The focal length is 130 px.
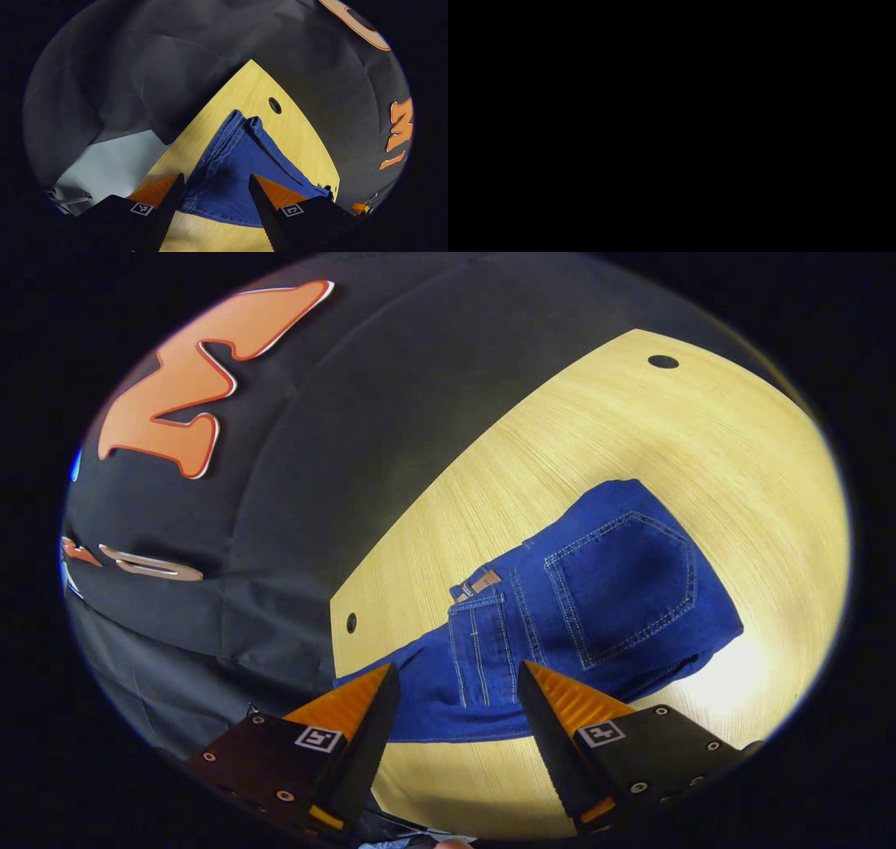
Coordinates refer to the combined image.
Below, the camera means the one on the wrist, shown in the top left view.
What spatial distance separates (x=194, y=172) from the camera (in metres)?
0.156

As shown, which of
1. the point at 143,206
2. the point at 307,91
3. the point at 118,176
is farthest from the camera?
the point at 118,176

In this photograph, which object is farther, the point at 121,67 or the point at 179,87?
the point at 179,87

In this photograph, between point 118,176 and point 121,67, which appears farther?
point 118,176

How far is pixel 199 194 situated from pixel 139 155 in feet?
2.556

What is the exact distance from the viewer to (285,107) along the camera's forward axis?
1.256 feet

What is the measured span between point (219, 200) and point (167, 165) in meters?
0.089

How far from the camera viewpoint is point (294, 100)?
1.428ft

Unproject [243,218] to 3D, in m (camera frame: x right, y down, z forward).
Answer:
(0.033, 0.167, 0.158)

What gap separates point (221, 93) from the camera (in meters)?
0.246

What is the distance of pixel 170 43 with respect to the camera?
29.5 centimetres

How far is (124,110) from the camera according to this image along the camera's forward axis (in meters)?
0.481

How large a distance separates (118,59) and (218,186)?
46.3 cm

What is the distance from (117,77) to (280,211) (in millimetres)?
544

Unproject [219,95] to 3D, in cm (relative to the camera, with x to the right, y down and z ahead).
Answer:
(-0.9, -6.6, 24.0)

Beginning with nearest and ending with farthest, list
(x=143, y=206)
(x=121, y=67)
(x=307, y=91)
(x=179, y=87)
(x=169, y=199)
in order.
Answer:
(x=143, y=206), (x=169, y=199), (x=121, y=67), (x=307, y=91), (x=179, y=87)

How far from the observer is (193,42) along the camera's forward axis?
31.4 centimetres

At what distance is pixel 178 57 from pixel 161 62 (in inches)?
2.34

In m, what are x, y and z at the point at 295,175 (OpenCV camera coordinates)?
(0.180, 0.140, 0.270)

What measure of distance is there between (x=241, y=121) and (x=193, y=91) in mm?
352

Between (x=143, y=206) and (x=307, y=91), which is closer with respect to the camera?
(x=143, y=206)

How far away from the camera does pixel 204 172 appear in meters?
0.160

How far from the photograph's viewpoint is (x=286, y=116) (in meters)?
0.361
